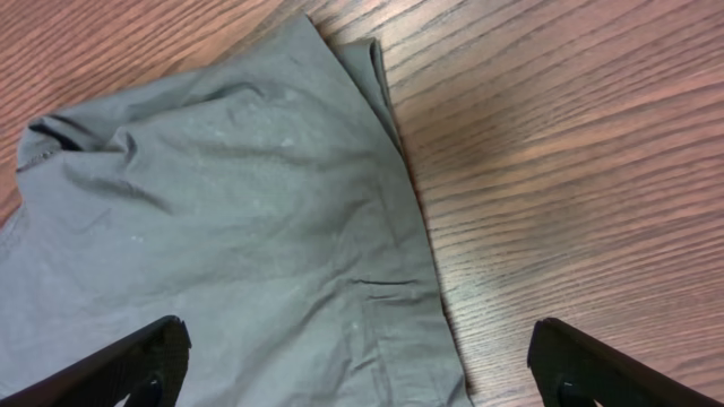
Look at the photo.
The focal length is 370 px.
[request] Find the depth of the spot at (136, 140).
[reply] 0.234 m.
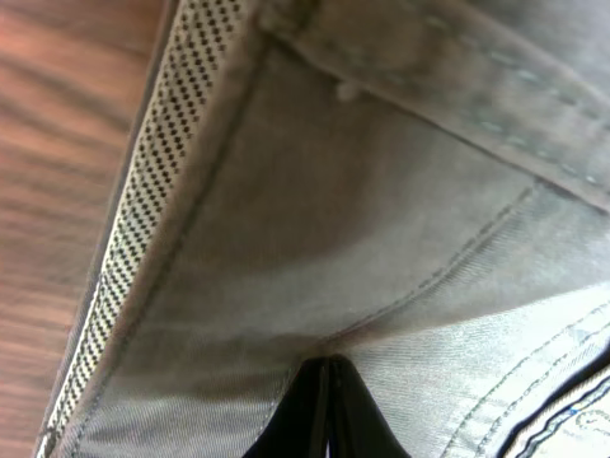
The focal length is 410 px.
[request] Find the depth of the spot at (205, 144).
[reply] 0.085 m.
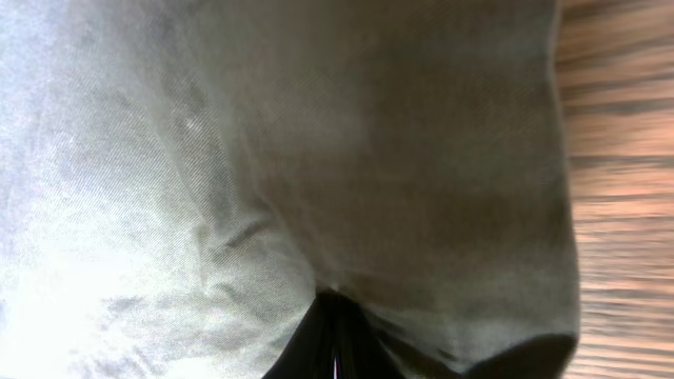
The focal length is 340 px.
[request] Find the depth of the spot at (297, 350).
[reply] 0.062 m.
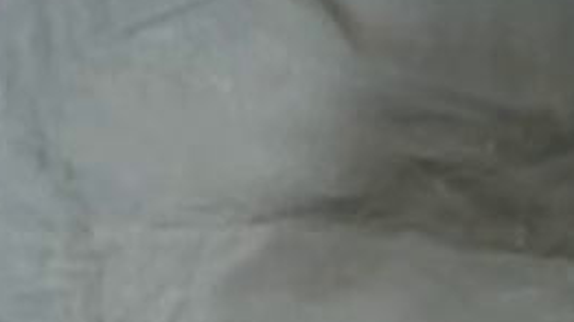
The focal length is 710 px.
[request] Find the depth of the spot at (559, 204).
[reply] 0.213 m.
